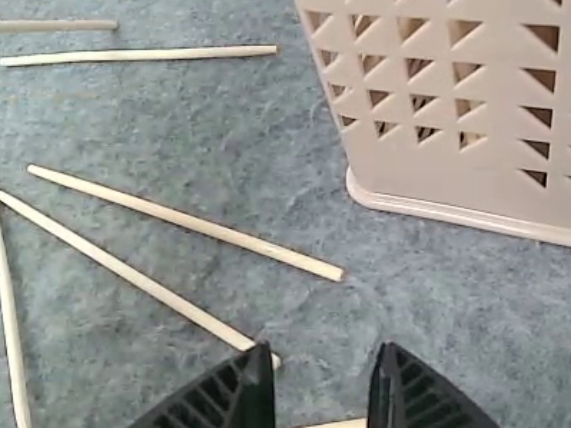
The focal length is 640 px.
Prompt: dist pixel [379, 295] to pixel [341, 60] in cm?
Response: Around 9.4cm.

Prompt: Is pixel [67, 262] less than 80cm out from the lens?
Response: Yes.

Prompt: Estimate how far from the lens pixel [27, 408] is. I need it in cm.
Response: Around 26.8cm.

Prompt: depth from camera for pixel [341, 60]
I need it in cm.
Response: Around 21.4cm.

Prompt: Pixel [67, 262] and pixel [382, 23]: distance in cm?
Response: Around 19.5cm.

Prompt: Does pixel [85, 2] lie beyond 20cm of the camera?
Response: Yes.

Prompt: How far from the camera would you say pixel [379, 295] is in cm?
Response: Around 25.4cm.

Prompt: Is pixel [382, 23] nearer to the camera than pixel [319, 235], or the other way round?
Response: Pixel [382, 23].

